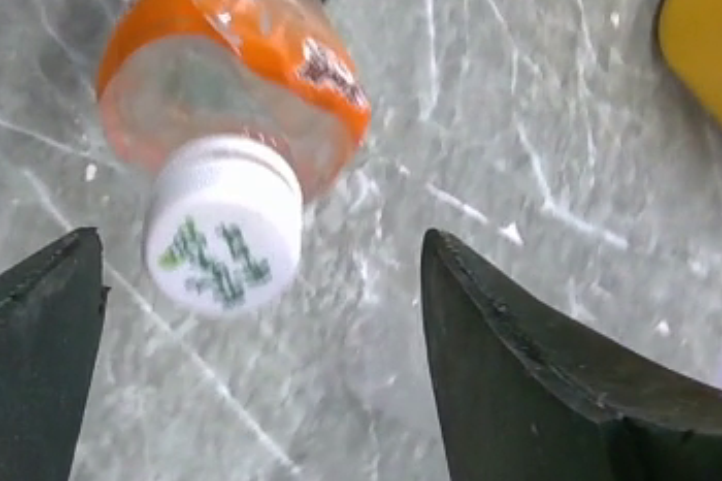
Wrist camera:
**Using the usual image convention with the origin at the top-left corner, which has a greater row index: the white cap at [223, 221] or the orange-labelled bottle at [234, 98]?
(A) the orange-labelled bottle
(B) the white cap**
B

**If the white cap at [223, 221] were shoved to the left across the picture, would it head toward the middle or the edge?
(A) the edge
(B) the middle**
A

